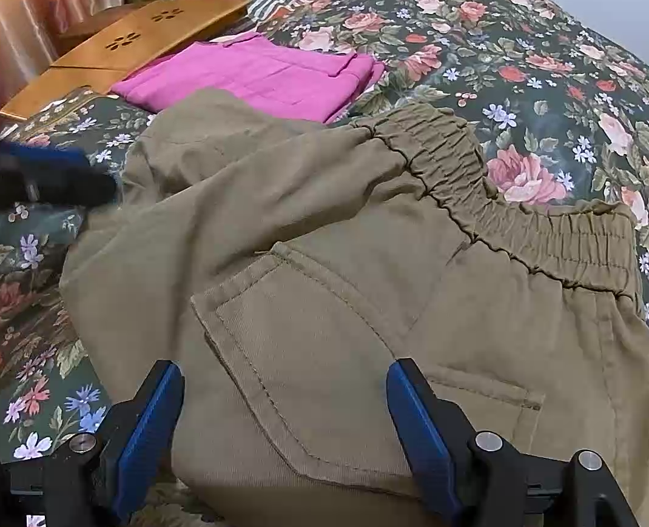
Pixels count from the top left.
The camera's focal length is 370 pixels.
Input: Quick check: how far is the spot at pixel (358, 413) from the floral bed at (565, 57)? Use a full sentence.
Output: The direct distance between the spot at pixel (358, 413) and the floral bed at (565, 57) works out to 51.4 cm.
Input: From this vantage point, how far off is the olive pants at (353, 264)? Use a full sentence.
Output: The range from the camera to the olive pants at (353, 264) is 13.0 cm.
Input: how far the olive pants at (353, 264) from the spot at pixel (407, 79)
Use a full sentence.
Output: The distance from the olive pants at (353, 264) to the spot at pixel (407, 79) is 22.9 cm.
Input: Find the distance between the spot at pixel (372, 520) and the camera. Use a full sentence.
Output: The distance from the camera to the spot at pixel (372, 520) is 7.6 cm.
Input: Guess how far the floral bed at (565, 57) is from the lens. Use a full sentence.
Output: Along the camera's viewing axis, the floral bed at (565, 57) is 36.0 cm out.
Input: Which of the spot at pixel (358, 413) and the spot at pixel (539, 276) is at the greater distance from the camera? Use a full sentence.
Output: In this photo, of the spot at pixel (358, 413) and the spot at pixel (539, 276), the more distant one is the spot at pixel (539, 276).
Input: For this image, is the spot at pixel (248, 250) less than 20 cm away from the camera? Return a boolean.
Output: True
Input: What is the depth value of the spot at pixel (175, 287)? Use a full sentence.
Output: The image puts the spot at pixel (175, 287) at a depth of 12.0 cm.
